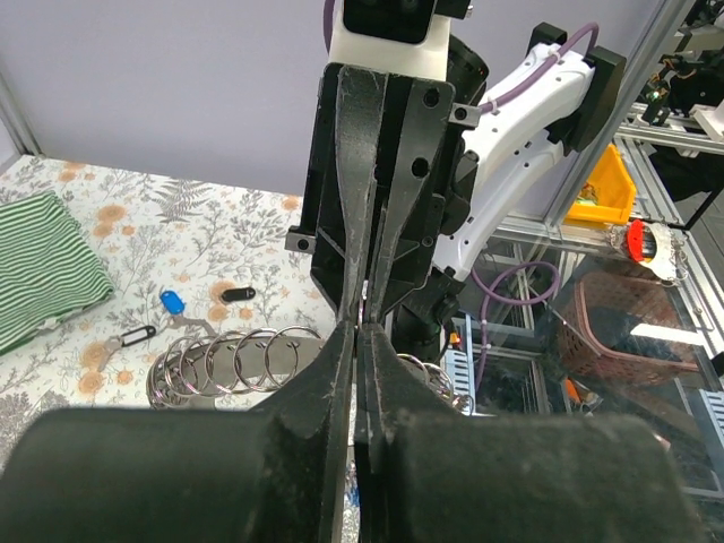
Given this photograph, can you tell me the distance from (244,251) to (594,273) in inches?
23.85

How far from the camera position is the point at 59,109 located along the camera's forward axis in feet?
2.587

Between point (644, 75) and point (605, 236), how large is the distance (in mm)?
308

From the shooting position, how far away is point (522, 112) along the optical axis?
39.2 cm

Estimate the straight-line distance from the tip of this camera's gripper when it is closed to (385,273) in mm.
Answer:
30

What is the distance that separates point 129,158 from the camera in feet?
2.793

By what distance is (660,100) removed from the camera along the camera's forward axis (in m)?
1.073

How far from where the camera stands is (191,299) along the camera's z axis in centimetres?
63.9

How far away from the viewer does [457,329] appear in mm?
663

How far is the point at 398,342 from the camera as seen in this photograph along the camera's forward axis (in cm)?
61.9

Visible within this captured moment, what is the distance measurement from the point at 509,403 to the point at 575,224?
1.422 ft

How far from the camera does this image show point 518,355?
2.093 feet

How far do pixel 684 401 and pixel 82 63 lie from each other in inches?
42.26

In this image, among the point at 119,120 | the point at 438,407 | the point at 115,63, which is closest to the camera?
the point at 438,407

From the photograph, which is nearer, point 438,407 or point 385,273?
point 438,407

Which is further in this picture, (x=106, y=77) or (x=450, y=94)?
(x=106, y=77)

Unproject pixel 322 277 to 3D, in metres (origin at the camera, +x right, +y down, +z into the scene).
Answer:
(-0.020, 0.000, 0.212)

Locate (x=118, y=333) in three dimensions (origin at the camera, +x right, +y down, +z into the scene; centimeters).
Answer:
(-33.3, 7.5, 58.9)

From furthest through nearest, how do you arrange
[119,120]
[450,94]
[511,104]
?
[119,120] > [511,104] > [450,94]

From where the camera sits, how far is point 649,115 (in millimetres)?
1118

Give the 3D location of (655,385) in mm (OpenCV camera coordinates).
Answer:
(423, 157, 633)

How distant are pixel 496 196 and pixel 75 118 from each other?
2.526ft

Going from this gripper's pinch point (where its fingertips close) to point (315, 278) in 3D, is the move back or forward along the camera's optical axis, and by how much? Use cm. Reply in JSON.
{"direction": "forward", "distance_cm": 6.6}

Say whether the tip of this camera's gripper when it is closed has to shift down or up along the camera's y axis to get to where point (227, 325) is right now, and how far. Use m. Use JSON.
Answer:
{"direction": "down", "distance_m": 0.049}

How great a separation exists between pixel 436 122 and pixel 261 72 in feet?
1.992

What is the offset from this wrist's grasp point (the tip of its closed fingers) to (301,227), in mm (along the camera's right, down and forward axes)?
(-29, -44, 81)

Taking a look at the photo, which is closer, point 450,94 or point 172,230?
point 450,94
